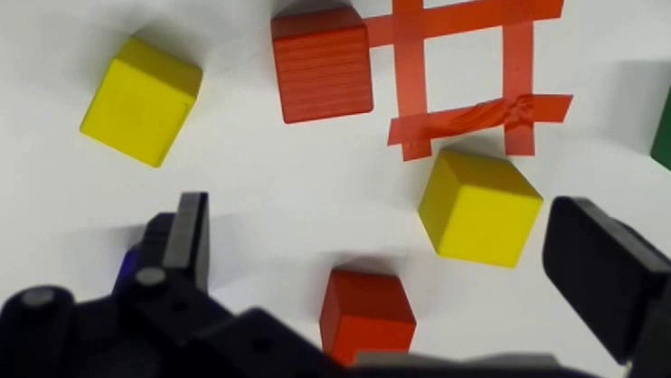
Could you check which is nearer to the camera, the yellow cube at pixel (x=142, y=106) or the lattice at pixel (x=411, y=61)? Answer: The yellow cube is nearer the lens.
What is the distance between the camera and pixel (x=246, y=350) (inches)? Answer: Depth: 3.5 in.
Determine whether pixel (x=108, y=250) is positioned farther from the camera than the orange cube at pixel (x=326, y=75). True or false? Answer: true
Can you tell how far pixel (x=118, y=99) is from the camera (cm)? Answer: The depth is 31.8 cm.
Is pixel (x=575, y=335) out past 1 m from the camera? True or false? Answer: false
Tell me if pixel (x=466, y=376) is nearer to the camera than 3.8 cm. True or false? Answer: false
